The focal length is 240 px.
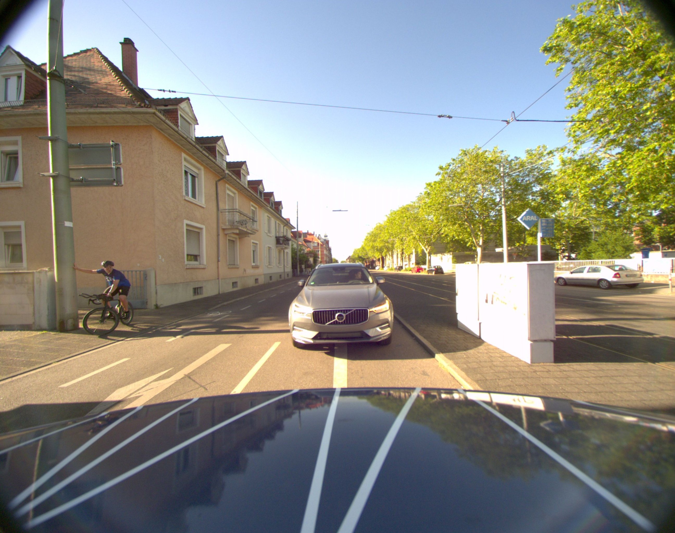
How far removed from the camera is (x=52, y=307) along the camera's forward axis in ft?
19.5

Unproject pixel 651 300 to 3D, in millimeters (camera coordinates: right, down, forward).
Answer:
(12765, 1286, 9691)

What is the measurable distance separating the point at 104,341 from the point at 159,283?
414 centimetres

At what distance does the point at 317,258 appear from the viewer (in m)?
71.2

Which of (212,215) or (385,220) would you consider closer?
(212,215)

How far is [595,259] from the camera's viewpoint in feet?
73.2

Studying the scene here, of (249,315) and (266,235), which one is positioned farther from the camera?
(266,235)

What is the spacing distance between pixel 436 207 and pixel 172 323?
92.0ft

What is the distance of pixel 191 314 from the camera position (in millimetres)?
9140

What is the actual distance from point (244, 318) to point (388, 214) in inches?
2255

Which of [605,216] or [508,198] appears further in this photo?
[605,216]

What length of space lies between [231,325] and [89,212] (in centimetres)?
766

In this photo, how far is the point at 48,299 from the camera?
586 cm

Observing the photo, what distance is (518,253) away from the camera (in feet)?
134

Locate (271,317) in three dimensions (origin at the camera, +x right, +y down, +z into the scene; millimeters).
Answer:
(-2361, 1701, 8351)

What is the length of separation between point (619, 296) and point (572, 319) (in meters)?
8.48

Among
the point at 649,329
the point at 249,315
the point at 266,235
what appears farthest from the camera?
the point at 266,235

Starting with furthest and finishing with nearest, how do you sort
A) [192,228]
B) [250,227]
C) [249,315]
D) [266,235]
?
[266,235]
[250,227]
[192,228]
[249,315]

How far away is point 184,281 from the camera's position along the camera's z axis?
1098 cm

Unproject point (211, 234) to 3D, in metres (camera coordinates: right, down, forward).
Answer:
(-7.20, -1.99, 13.44)

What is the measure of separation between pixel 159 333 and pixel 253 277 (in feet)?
42.2

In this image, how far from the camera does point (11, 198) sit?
920 cm

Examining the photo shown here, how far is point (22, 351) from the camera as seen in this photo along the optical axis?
195 inches
